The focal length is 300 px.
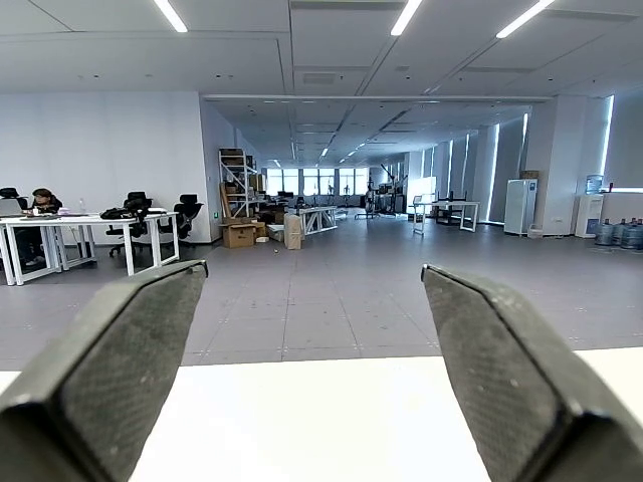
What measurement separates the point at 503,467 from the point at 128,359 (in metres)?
0.084

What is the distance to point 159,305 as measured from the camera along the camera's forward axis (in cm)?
7.2

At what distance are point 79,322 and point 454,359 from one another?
90 mm

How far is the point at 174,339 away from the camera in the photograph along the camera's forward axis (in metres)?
0.080

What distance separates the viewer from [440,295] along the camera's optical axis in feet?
0.291

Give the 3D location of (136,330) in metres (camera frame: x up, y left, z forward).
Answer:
(-0.017, 0.041, 0.068)

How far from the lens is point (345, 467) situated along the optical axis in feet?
0.941

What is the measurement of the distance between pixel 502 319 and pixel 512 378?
0.037ft

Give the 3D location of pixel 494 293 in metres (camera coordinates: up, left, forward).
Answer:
(-0.008, -0.039, 0.069)

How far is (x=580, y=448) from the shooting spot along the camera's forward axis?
0.170ft

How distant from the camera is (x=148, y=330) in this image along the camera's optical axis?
7.0 cm

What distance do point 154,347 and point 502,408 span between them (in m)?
0.077

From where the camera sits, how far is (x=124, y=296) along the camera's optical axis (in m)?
0.068

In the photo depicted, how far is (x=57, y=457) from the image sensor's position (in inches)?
2.56

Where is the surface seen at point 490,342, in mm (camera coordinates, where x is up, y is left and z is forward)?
(-19, -37, 66)

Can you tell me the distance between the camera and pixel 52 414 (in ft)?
0.202

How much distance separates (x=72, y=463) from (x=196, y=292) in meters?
0.050

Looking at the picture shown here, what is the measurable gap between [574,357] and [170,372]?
95mm
